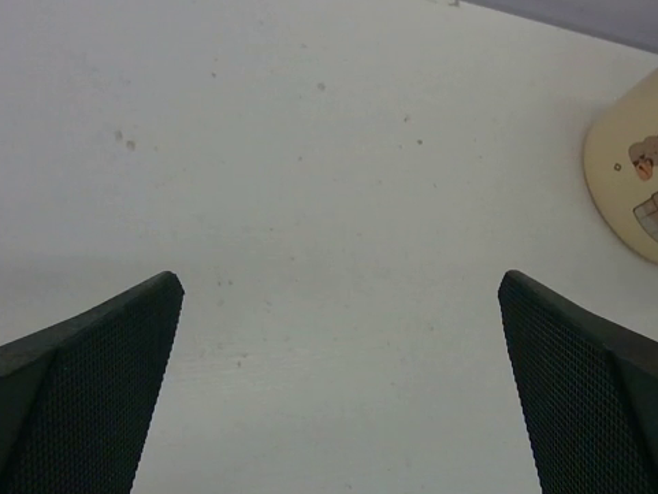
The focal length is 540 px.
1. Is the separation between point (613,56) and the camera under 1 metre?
yep
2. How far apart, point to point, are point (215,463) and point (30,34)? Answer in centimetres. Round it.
Close to 34 centimetres.
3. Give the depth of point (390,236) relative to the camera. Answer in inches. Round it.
Maybe 18 inches.
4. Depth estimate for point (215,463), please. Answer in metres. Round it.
Its depth is about 0.35 metres.
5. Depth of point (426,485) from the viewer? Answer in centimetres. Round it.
It's roughly 39 centimetres from the lens.
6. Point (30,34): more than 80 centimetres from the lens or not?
nope
